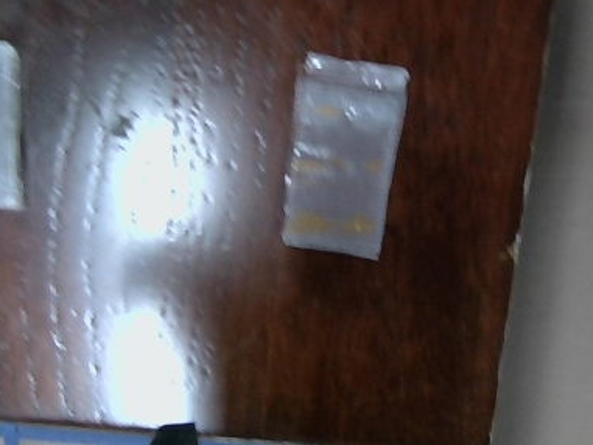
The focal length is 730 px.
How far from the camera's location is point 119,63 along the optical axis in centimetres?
22.0

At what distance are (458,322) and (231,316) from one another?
0.072 m

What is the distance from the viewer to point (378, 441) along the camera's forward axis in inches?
9.48

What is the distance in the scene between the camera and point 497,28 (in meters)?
0.207

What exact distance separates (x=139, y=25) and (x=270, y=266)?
0.270ft

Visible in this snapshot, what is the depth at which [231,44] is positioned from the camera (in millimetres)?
216

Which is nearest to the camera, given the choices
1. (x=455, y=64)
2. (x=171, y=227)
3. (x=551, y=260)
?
(x=455, y=64)

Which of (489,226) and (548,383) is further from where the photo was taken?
(548,383)

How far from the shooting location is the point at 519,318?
43.7cm

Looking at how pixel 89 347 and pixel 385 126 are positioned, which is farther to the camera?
pixel 89 347

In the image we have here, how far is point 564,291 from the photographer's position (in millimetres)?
430

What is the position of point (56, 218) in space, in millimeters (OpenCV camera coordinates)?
(-74, -1, 233)

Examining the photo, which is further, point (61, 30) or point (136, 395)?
point (136, 395)

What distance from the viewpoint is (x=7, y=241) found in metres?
0.236

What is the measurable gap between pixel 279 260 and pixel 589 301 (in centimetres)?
27.3

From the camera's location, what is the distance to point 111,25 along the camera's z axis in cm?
21.8

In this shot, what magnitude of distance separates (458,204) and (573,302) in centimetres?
24.8

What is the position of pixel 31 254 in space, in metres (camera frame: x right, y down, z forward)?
(-0.083, 0.010, 0.236)

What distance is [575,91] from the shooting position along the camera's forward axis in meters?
0.400

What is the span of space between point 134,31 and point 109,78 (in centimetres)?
1.6

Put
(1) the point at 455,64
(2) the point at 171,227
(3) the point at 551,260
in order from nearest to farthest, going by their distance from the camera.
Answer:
(1) the point at 455,64 < (2) the point at 171,227 < (3) the point at 551,260

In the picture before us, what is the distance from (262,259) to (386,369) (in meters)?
0.054

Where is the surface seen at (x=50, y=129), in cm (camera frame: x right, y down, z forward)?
(-7.4, -2.8, 22.6)
